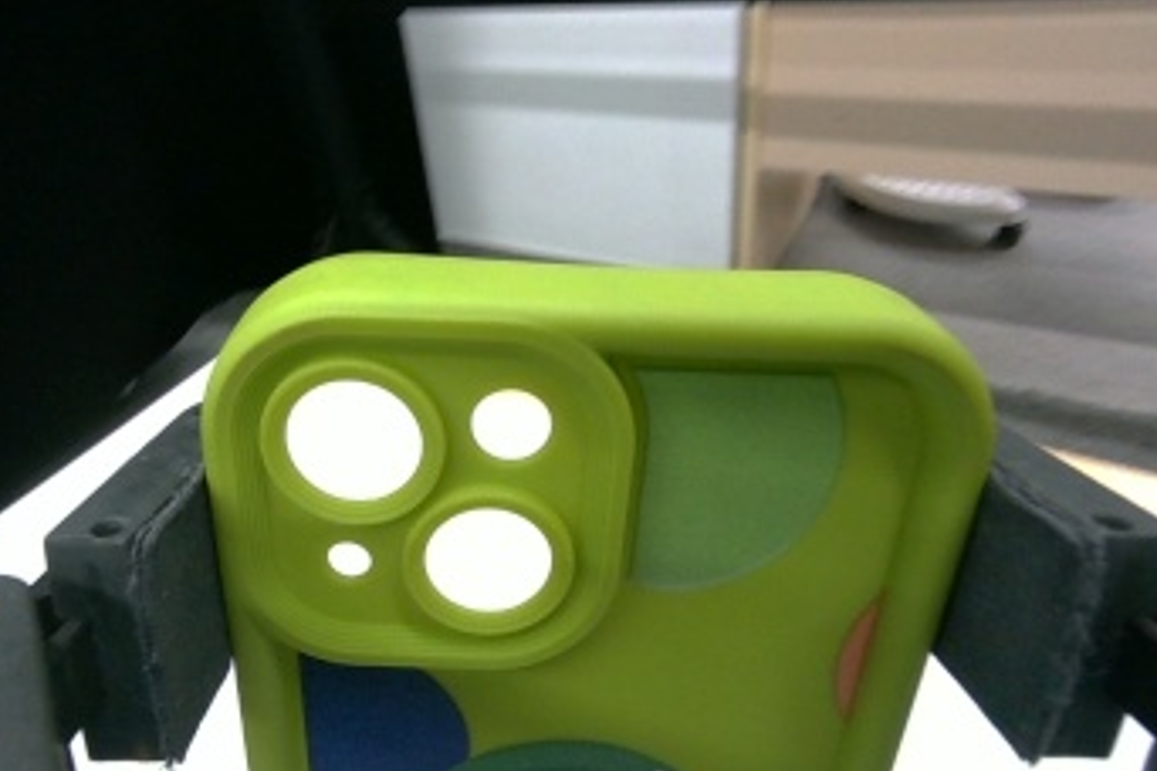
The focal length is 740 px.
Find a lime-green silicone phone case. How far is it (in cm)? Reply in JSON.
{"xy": [600, 586], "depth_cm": 7.8}
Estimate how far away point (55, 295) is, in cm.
111.8
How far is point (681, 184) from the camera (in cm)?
143.3
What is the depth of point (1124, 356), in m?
1.30
